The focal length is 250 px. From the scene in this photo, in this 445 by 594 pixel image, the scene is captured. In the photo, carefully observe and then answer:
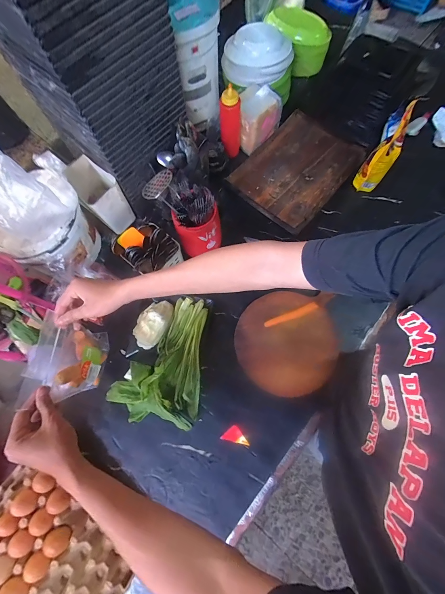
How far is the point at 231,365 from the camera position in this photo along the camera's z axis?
71.4 centimetres

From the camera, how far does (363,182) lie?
2.497 feet

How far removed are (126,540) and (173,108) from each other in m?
0.81

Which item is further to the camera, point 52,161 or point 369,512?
point 52,161

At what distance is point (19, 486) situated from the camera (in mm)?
534

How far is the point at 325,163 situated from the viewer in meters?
0.78

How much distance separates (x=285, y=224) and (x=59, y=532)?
0.87 meters

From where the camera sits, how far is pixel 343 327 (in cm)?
62.9

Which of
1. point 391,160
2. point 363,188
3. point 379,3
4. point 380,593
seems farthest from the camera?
point 379,3

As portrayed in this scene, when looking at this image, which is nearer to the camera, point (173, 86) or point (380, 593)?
point (380, 593)

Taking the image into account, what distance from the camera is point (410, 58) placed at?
65.5 cm

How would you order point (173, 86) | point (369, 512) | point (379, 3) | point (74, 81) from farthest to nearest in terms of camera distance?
1. point (379, 3)
2. point (173, 86)
3. point (74, 81)
4. point (369, 512)

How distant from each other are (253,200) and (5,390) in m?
0.87

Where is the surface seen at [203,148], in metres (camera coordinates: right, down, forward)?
(-0.051, -0.393, 0.677)

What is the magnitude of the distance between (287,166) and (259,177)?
9.6 centimetres

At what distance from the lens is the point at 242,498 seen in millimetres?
567

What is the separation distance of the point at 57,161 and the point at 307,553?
180.9 cm

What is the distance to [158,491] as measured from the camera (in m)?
0.57

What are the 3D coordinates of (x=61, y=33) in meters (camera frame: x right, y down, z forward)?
(-0.242, -0.398, 0.384)

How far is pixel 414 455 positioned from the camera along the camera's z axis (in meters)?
0.24

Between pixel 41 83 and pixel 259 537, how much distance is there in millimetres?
1759

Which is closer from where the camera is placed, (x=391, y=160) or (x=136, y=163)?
(x=136, y=163)

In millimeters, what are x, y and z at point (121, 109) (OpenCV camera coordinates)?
(-208, -384, 523)
